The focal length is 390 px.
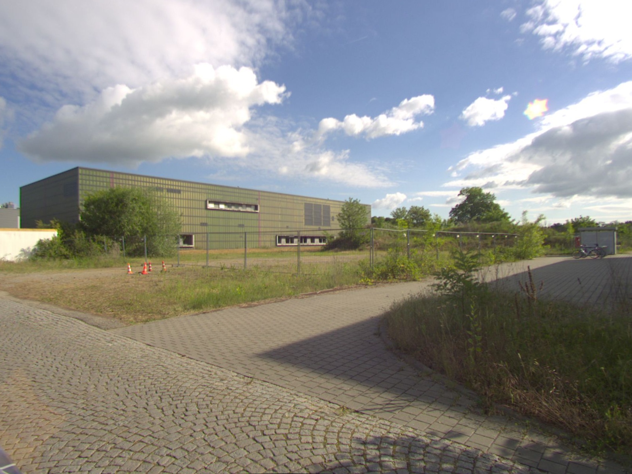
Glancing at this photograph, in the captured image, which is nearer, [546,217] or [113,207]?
[546,217]

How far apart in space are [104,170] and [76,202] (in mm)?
4982

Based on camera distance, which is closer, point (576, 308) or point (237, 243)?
point (576, 308)

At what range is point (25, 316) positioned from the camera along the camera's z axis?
7639 mm

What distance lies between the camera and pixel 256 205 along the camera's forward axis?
66.3 m

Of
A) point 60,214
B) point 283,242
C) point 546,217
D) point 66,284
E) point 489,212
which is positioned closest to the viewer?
point 66,284

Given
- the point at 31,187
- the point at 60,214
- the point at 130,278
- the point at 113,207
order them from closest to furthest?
the point at 130,278 → the point at 113,207 → the point at 60,214 → the point at 31,187

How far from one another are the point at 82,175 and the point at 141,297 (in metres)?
41.3

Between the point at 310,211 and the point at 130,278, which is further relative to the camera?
the point at 310,211

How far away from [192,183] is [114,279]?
42.0 meters

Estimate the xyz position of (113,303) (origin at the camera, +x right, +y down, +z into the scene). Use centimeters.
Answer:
(-515, 165, 968)

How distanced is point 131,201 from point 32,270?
1384 cm

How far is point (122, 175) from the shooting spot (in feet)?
157

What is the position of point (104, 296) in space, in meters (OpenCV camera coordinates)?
(-6.21, 1.70, 11.14)

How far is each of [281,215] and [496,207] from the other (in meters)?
40.7

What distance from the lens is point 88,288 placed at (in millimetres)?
13219

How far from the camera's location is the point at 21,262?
86.1ft

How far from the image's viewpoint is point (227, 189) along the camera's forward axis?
61421 millimetres

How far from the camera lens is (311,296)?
1039 centimetres

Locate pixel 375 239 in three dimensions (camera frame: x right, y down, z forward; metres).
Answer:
(8.91, 0.38, 60.85)

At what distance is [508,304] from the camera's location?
6246 mm

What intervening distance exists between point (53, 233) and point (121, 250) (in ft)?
17.3

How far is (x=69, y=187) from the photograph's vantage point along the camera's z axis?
45.4 metres
